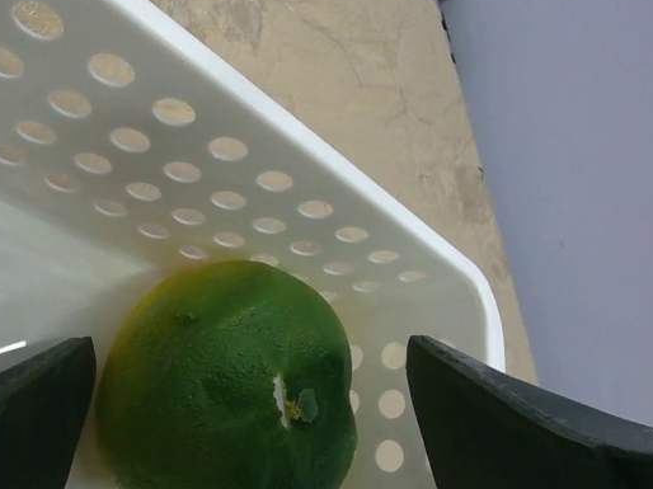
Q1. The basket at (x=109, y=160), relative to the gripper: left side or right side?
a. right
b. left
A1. b

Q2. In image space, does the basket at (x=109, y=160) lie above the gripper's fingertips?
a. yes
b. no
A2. a

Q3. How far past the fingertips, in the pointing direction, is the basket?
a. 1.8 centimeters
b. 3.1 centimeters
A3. a

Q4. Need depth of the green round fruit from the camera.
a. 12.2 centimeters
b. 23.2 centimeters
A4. a

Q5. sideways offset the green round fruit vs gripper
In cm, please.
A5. left: 0.4 centimeters

